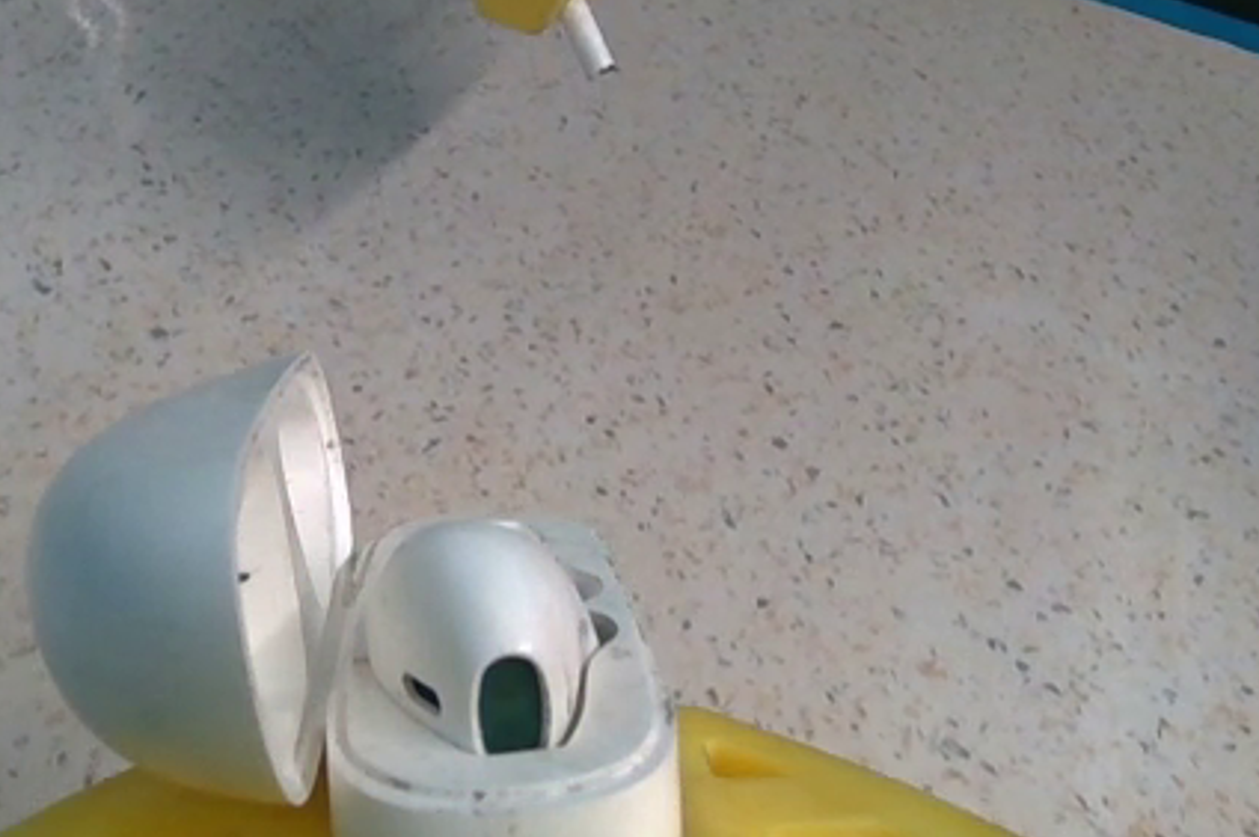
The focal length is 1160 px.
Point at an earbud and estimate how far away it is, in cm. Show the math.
Location: (479, 633)
Endpoints: (479, 520), (479, 752)
Apparent span = 752 - 520 = 232 px
True span ≈ 1.3 cm
Distance from the camera = focal length × true span / apparent span = 1160 × 1.3 / 232 = 6.5 cm
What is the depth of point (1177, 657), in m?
0.24
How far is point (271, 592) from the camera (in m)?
0.06
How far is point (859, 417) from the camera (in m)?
0.28
